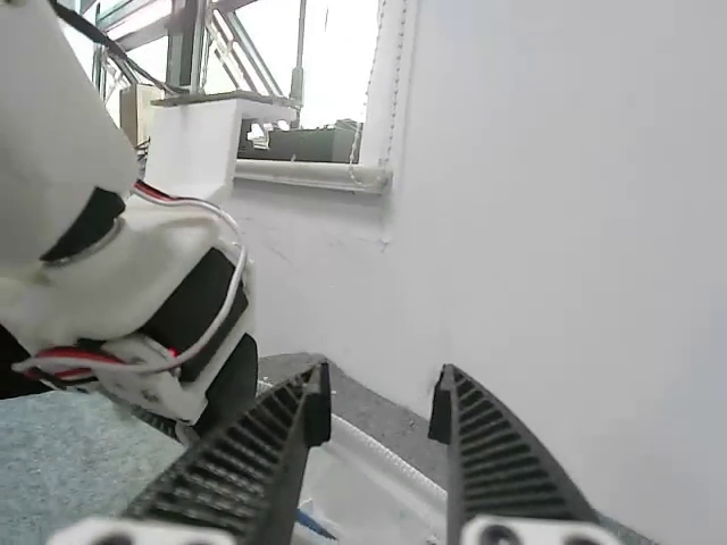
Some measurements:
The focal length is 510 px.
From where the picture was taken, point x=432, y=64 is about 0.545 m away.
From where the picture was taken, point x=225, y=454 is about 0.091 m away.
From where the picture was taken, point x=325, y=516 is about 0.354 m away.
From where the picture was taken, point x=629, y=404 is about 0.406 m away.
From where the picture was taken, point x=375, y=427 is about 0.500 m away.
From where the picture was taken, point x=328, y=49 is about 0.823 m away.
